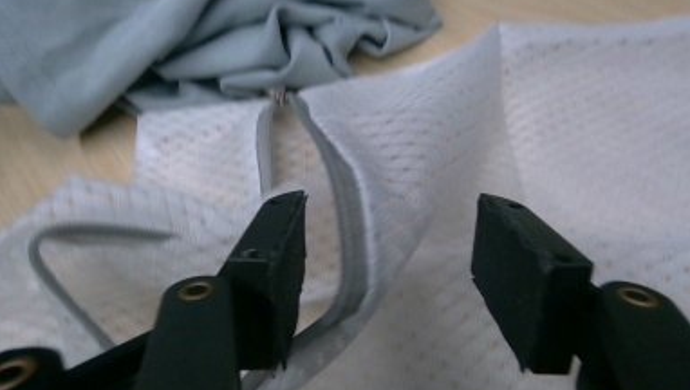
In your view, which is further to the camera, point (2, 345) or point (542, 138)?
point (542, 138)

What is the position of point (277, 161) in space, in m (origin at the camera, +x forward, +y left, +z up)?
(0.178, 0.030, 0.015)

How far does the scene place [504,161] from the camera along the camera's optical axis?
0.169m

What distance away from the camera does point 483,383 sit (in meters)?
0.126

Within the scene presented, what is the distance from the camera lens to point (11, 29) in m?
0.171

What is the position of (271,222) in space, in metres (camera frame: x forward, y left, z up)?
(0.086, 0.016, -0.006)

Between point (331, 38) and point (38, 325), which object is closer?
point (38, 325)

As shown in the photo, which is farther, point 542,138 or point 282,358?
point 542,138

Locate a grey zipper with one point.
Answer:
[347, 213]

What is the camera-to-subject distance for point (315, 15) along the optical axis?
185mm

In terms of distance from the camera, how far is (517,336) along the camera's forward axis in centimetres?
7.7

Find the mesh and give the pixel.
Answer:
(600,130)

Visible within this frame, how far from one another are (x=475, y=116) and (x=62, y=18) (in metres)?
0.187

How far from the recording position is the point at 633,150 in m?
0.166

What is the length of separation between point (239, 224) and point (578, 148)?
0.148 m

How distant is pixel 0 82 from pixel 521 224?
0.218 metres

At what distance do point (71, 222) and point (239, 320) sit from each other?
0.106 m

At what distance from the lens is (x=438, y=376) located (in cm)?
12.9

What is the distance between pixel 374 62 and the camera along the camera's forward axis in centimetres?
20.8
